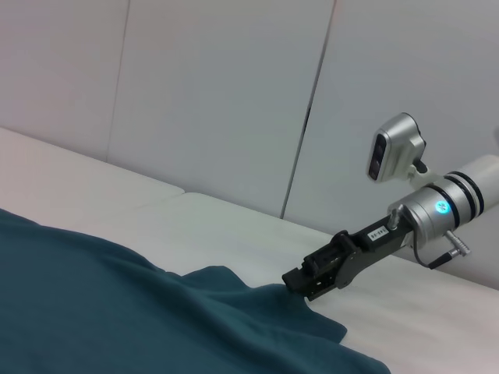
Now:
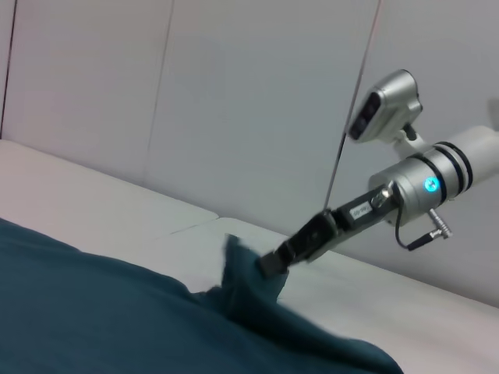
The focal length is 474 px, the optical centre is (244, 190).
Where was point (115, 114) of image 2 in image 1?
[76, 87]
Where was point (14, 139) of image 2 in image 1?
out of view
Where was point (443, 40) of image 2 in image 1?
[403, 13]
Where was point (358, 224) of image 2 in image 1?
moved
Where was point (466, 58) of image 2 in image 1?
[426, 30]
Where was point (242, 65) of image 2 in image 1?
[205, 37]
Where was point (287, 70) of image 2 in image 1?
[251, 42]
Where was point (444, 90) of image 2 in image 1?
[405, 63]
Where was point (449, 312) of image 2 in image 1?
[407, 279]
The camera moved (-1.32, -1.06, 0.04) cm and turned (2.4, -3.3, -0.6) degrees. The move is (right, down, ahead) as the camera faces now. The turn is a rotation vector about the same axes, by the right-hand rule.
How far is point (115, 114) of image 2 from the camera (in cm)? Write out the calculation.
Same point in image 1: (76, 87)
Lens distortion: small
Without the rotation = (76, 87) rotated by (-2.4, 3.3, 0.6) degrees = (108, 108)
Disparity in x = 108 - 115 = -7 px, too small to triangulate
Depth ≈ 99.0 cm
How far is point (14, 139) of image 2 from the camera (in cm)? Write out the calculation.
Same point in image 1: out of view, so can't triangulate
Depth ≈ 109.3 cm
